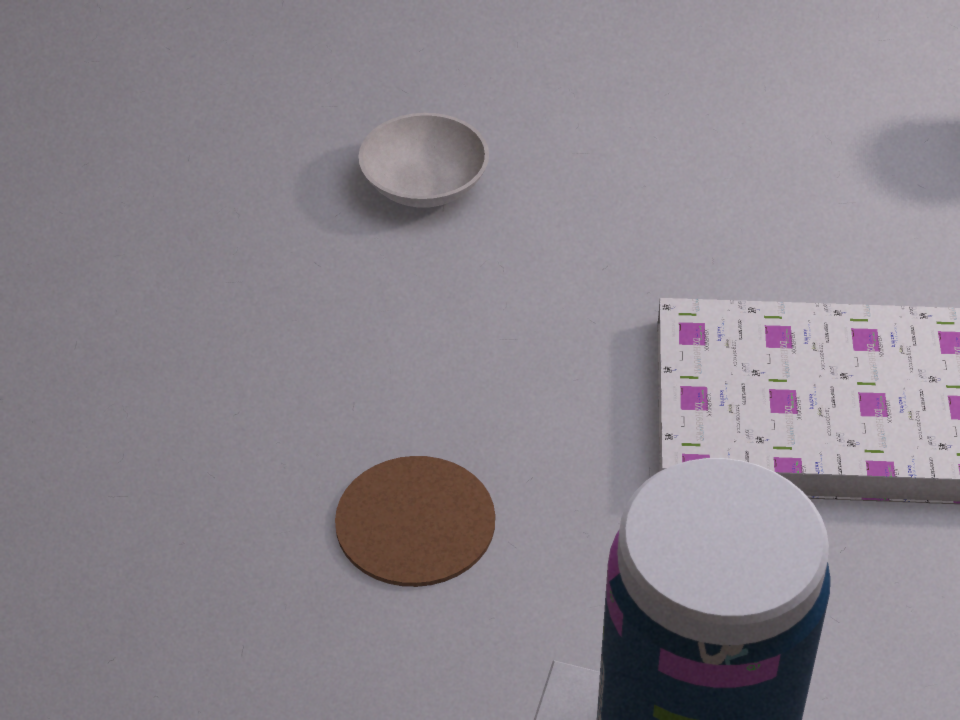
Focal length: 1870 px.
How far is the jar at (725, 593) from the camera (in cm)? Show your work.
Actual size: about 7.2 cm
Opposite edges: (606, 585), (828, 600)
Apparent size = sqrt((828 - 606)^2 + (600 - 585)^2) = 223 px
Depth = focal length * actual size / apparent size = 1870 * 7.2 / 223 = 60.4 cm
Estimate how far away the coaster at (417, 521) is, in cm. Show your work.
Actual size: about 9.4 cm
Opposite edges: (335, 521), (494, 521)
Apparent size = 494 - 335 = 159 px
Depth = focal length * actual size / apparent size = 1870 * 9.4 / 159 = 110.6 cm
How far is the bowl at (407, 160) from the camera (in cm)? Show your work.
Actual size: about 8.9 cm
Opposite edges: (359, 160), (488, 160)
Apparent size = 488 - 359 = 129 px
Depth = focal length * actual size / apparent size = 1870 * 8.9 / 129 = 129.0 cm
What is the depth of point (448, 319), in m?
1.222
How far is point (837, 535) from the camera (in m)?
1.100
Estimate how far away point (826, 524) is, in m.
1.105
